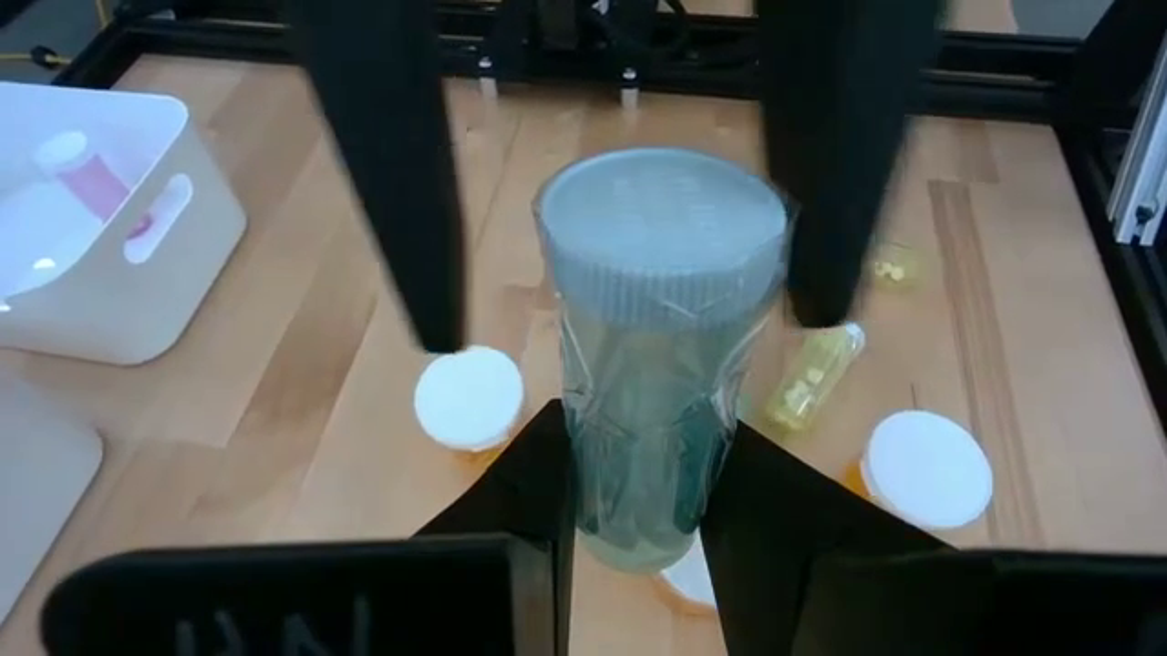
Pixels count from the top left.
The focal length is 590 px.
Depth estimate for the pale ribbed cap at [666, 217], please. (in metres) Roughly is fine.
Roughly 0.07 m from the viewpoint.
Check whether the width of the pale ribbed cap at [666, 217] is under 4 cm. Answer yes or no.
yes
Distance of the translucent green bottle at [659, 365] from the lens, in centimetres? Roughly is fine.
Around 7 cm.
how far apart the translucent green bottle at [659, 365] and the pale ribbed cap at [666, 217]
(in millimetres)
Best guess: 17 mm.
